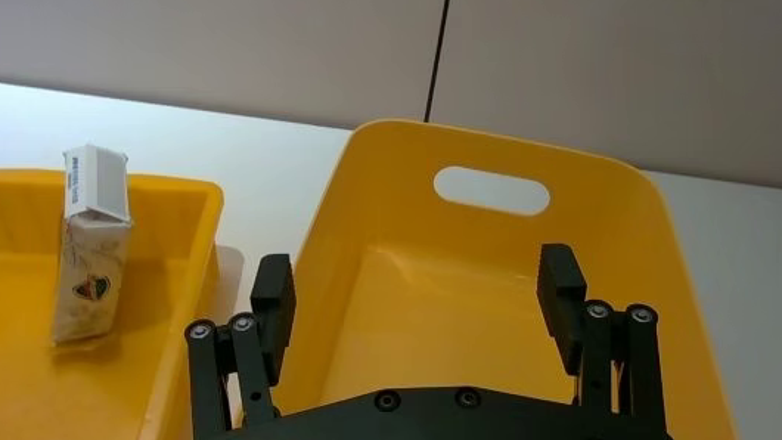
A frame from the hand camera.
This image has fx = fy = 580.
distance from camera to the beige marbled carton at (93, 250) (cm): 31.8
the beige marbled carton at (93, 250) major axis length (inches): 4.8
